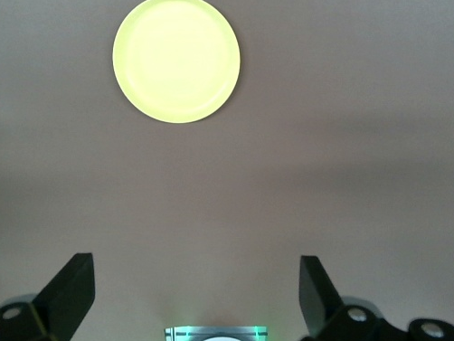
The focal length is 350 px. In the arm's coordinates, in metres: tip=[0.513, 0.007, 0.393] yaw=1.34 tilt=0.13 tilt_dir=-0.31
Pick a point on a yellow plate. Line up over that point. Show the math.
Yellow plate: at (176, 50)
Going straight down, the gripper lands at: (216, 112)
Error right in the image ≈ -0.057 m
Error up in the image ≈ 0.097 m
Image right, in the arm's axes = (cos(yaw), sin(yaw)) = (cos(1.34), sin(1.34)) = (0.229, 0.973)
Image up, in the arm's axes = (-sin(yaw), cos(yaw)) = (-0.973, 0.229)
Move = error right * image right + error up * image up = -0.057 * (0.229, 0.973) + 0.097 * (-0.973, 0.229) = (-0.107, -0.033) m
New position = tip + move = (0.513, 0.007) + (-0.107, -0.033) = (0.406, -0.026) m
Distance to move = sqrt((-0.107)^2 + (-0.033)^2) = 0.112 m
Already lined up (within 0.02 m)? 0.112 >= 0.02, so no
